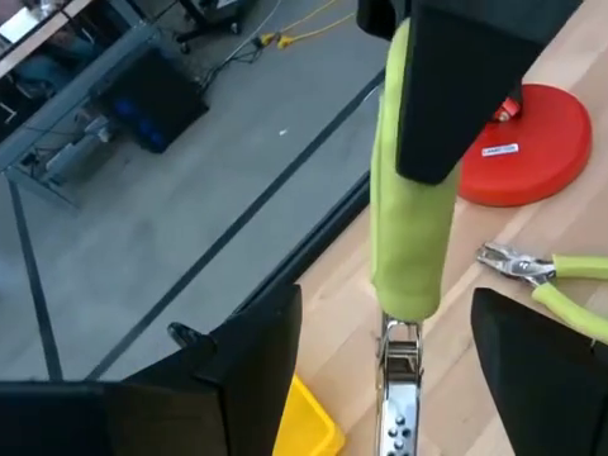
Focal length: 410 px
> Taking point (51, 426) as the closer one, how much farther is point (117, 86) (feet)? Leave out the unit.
8.3
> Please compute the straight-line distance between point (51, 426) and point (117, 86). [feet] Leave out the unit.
9.4
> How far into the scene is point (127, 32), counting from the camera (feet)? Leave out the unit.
8.9
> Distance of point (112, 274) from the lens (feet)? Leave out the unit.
7.5
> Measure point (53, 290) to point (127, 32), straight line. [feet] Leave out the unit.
5.4
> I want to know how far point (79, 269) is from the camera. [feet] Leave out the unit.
8.1
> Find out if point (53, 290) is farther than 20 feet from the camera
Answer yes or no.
No
